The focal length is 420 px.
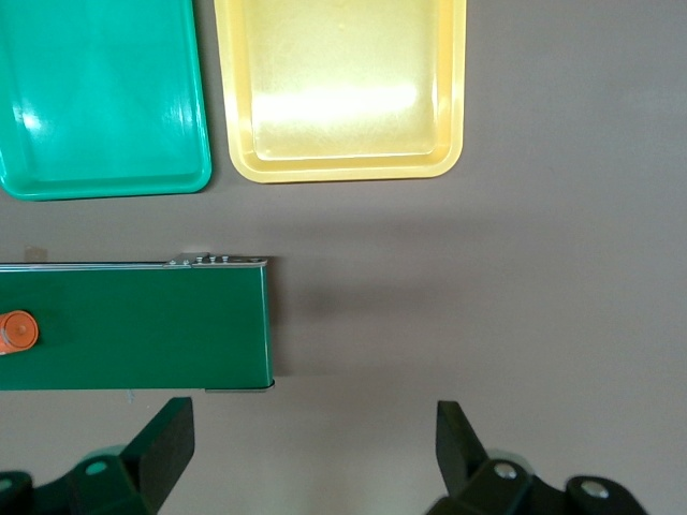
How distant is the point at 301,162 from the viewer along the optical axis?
19.51 inches

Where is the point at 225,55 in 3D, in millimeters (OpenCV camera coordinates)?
(-131, -223, 450)

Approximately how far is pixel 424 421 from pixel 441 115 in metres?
0.409

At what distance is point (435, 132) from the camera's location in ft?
1.607

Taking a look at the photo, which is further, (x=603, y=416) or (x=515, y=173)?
(x=603, y=416)

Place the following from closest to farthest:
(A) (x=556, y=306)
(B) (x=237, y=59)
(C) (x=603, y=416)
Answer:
(B) (x=237, y=59)
(A) (x=556, y=306)
(C) (x=603, y=416)

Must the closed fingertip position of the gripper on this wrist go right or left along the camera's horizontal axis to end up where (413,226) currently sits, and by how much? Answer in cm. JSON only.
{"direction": "right", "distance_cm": 9.5}

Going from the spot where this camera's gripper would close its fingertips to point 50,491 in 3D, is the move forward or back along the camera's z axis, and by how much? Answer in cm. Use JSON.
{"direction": "back", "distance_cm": 6.1}

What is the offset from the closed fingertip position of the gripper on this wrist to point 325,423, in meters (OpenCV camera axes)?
(-0.018, 0.173, 0.423)

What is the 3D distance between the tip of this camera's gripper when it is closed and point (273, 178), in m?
0.360

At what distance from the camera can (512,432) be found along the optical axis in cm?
58.9

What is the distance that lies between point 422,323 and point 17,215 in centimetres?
53.4

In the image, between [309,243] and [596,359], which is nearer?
[309,243]

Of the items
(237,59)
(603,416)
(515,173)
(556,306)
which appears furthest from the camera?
(603,416)

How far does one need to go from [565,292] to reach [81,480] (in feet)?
1.837

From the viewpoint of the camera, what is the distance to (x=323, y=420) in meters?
0.585

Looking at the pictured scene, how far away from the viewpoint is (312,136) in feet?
1.615

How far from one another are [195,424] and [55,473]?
0.233m

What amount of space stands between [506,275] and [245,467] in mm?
460

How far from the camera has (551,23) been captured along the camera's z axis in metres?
0.462

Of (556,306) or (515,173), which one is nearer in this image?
(515,173)

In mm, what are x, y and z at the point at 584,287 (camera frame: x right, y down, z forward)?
(309, 36, 536)

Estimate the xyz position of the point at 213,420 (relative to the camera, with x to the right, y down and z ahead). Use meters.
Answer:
(-0.189, 0.228, 0.587)

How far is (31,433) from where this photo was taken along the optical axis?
1.948 ft

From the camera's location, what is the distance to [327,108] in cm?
48.4

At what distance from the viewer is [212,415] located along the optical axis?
0.585 m

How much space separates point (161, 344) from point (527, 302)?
0.459 m
